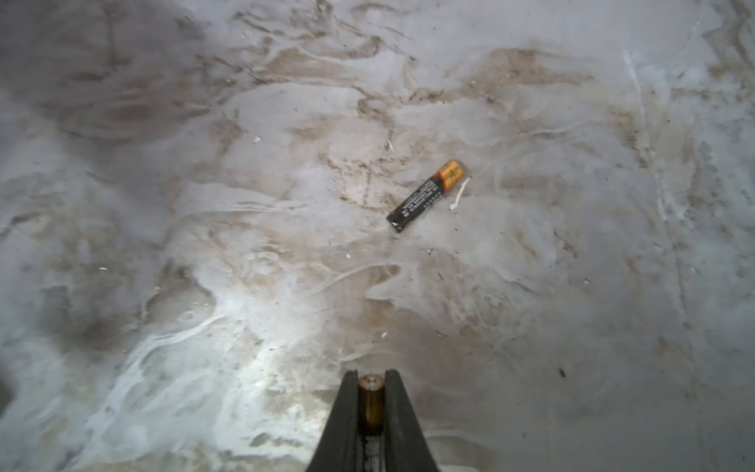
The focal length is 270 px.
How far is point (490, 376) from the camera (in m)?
0.128
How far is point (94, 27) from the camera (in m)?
0.151
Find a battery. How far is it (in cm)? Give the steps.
Location: (431, 190)
Edge pixels: (392, 225), (459, 165)
Size in the image = √((459 − 392)² + (225 − 165)²) = 90 px
Actual size ≈ 4.3 cm
Depth = focal length × actual size / size in the image = 270 × 4.3 / 90 = 12.9 cm
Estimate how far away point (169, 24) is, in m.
0.150
